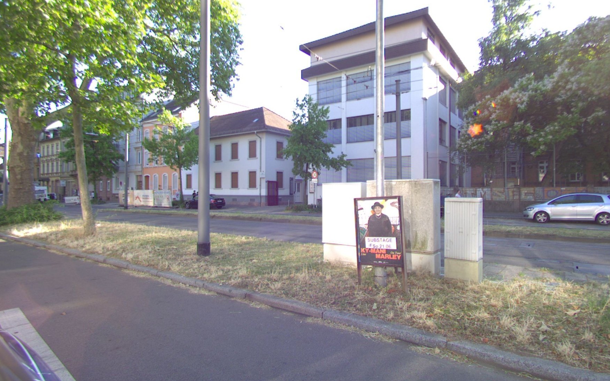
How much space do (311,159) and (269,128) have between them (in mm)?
12027

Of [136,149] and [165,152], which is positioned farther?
[136,149]

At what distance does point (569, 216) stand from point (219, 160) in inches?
1320

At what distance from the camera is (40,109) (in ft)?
33.5

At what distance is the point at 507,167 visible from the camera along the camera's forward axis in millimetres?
39777

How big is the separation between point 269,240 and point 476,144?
59.9ft

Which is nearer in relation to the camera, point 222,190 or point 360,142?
point 360,142

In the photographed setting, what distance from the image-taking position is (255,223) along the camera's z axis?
1832 cm

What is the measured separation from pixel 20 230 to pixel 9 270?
7.25 m

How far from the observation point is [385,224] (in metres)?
4.47

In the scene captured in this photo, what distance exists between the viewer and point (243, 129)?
39.2 m

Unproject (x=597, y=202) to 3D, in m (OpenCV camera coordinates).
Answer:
(14.45, 0.56, 17.13)

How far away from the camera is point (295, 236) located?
1264cm

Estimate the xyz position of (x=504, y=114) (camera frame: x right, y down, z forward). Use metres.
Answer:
(13.52, -5.02, 23.50)

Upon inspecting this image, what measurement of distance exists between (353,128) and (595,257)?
24.0 meters

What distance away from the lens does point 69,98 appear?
33.1 feet

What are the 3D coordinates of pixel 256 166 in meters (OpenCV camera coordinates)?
(-5.21, -2.48, 37.64)

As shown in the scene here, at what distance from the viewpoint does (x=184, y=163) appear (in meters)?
37.3

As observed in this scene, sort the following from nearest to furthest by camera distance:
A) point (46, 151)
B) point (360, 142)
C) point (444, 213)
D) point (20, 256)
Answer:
point (444, 213), point (20, 256), point (360, 142), point (46, 151)

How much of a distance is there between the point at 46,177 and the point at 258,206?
60.6 m

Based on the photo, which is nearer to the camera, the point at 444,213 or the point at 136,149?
the point at 444,213

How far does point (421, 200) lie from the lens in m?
5.31

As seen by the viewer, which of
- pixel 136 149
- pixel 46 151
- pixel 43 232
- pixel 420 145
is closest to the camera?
pixel 43 232
